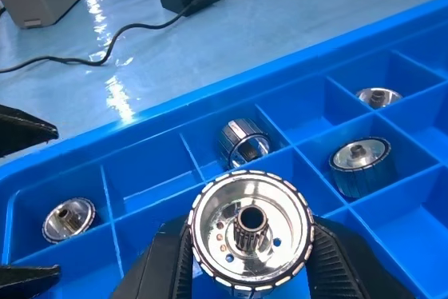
Input: I'm wondering whether the shiny metal roller at 250,221 is less wide than 2 cm.
Output: no
